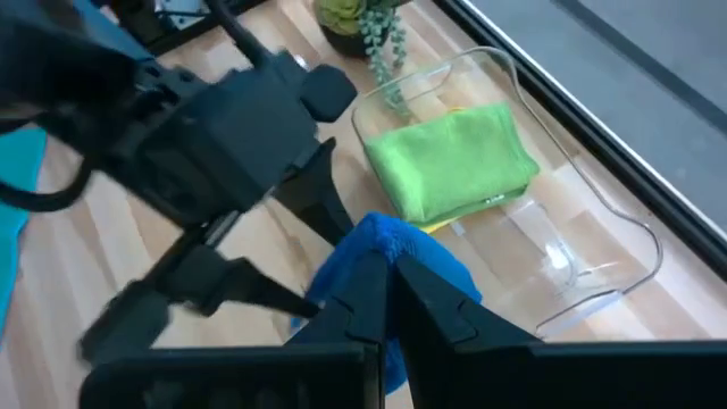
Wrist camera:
With respect to the teal towel near (21, 142), the blue towel near (382, 233) is positioned to the right in the frame.
The teal towel near (21, 142) is the target; the vertical direction the blue towel near (382, 233) needs to travel in the image is up.
the on-screen vertical direction for getting the blue towel near (382, 233) to the lime green towel near (452, 164) is up
In the image, the lime green towel near (452, 164) is, relative to the teal towel near (21, 142), on the right.
toward the lime green towel near (452, 164), the camera-relative depth direction for the blue towel near (382, 233): farther
